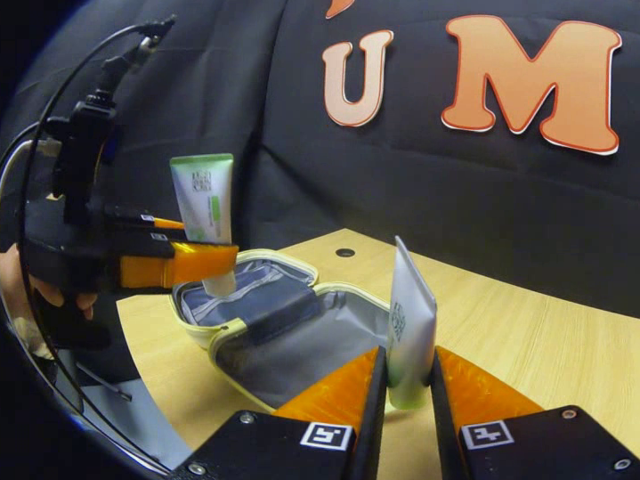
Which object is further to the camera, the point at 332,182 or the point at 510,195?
the point at 332,182

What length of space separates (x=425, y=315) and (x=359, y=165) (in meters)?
0.722

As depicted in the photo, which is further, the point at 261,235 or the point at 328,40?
the point at 261,235

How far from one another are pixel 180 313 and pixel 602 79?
0.879m

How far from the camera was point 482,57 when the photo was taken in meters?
0.395

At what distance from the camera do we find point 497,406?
7.1 cm

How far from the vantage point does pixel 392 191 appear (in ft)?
2.333

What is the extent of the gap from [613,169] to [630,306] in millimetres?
367

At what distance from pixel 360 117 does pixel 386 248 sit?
0.421m

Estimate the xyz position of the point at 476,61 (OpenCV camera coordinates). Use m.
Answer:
(0.285, -0.417, 0.407)

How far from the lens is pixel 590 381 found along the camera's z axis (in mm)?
251

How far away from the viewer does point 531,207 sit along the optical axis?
449 mm

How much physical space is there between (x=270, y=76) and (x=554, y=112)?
1.012 meters

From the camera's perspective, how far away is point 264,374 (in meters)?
0.389

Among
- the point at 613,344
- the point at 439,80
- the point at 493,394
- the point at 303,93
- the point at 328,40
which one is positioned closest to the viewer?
the point at 493,394

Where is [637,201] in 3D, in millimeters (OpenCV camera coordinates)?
(545, -71, 261)

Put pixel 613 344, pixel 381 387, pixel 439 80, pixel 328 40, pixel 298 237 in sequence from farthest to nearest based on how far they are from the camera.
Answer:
pixel 298 237, pixel 328 40, pixel 439 80, pixel 613 344, pixel 381 387

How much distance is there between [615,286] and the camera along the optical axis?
348 mm

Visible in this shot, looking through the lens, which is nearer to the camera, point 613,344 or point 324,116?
point 613,344

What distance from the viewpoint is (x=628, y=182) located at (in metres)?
0.265

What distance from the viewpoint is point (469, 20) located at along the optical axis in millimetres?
374

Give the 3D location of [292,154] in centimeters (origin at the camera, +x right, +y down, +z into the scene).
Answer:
(-11.1, -33.7, 98.1)

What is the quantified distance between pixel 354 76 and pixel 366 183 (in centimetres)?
35.6
